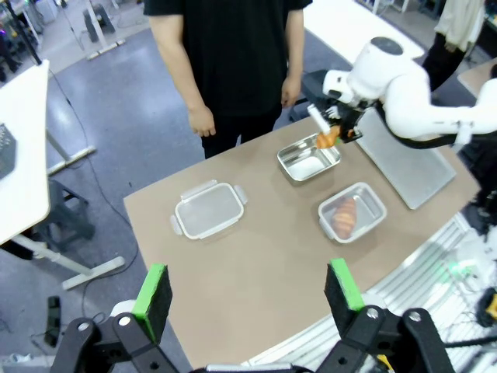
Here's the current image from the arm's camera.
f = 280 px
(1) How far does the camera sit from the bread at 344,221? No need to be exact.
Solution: Approx. 77 centimeters.
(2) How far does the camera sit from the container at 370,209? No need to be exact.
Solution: Approx. 81 centimeters.
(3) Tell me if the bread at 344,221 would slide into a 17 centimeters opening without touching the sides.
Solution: Yes.
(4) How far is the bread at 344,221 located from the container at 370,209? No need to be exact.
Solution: Approx. 12 centimeters.
